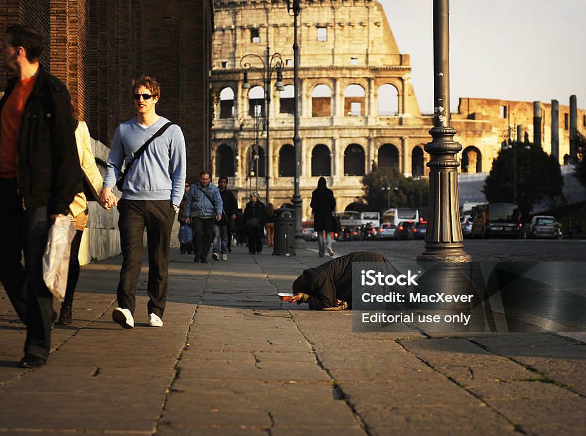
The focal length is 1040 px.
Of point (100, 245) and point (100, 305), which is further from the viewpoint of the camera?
point (100, 245)

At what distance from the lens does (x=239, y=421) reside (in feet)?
12.8

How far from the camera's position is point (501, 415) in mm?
4060

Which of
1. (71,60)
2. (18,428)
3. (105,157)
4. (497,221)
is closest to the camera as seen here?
(18,428)

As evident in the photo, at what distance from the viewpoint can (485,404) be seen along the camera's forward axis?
14.0ft

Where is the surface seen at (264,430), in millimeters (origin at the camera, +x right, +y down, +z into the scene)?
(-103, 764, 3743)

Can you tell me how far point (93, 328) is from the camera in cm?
671

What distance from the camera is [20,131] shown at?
5.05m

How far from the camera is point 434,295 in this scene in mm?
7987

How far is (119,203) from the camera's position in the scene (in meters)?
6.69

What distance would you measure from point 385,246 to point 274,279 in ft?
72.7

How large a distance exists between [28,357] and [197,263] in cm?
1187

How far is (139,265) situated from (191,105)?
90.2 ft

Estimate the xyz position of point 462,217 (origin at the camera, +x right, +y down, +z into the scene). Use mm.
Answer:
(11132, -63, 68614)

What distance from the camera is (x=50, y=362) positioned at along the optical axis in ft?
17.0

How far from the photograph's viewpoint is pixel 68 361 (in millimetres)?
5238

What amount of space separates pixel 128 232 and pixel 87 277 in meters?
5.31

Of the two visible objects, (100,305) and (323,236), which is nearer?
(100,305)

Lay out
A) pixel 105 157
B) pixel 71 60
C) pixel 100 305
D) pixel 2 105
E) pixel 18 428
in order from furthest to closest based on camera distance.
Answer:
pixel 105 157 > pixel 71 60 > pixel 100 305 > pixel 2 105 > pixel 18 428

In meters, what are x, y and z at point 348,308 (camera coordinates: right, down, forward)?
(0.45, 0.73, 8.42)

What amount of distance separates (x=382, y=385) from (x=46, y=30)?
9.46 m

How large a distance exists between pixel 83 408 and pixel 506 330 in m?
3.62
